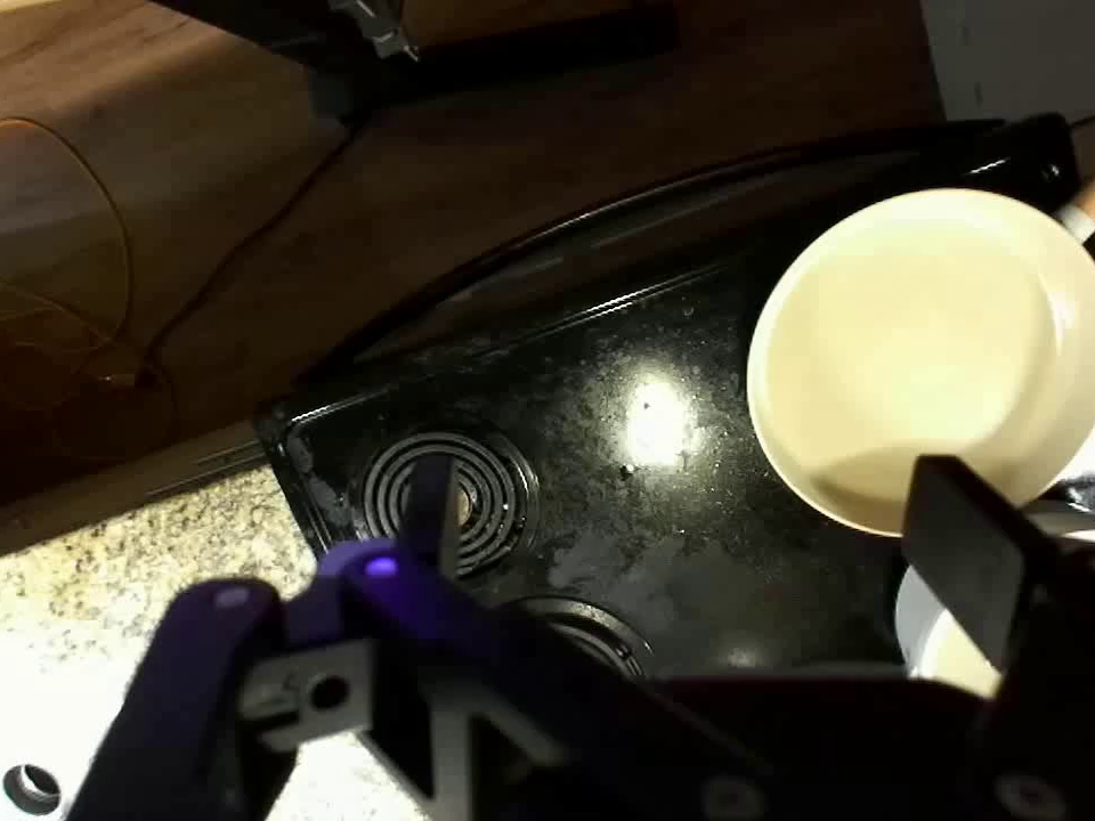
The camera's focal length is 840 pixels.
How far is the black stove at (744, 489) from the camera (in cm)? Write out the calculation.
Real span ≈ 42.3 cm
Endpoints: (653, 256), (813, 664)
Apparent span = √((813 − 653)² + (664 − 256)²) = 438 px
Distance from the camera = focal length × real span ÷ apparent span = 840 × 42.3 ÷ 438 = 81.1 cm
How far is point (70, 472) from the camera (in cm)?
176.2
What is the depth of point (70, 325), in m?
1.693
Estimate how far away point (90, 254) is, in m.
1.661
